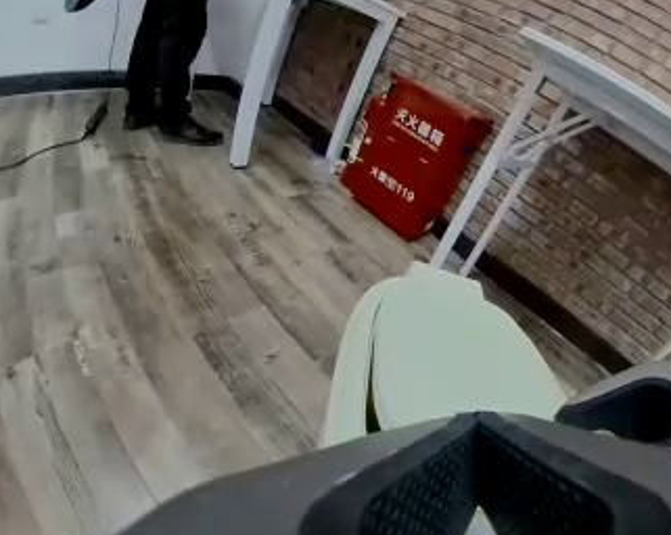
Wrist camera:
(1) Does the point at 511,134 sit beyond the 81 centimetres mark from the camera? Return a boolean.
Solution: False
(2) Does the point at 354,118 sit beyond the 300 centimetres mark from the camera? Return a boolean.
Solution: False
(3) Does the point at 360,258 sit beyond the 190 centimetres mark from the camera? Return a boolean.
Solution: False
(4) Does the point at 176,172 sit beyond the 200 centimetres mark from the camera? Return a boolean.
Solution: False
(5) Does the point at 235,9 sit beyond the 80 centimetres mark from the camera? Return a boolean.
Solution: True
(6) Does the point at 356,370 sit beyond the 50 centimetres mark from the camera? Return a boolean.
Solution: False
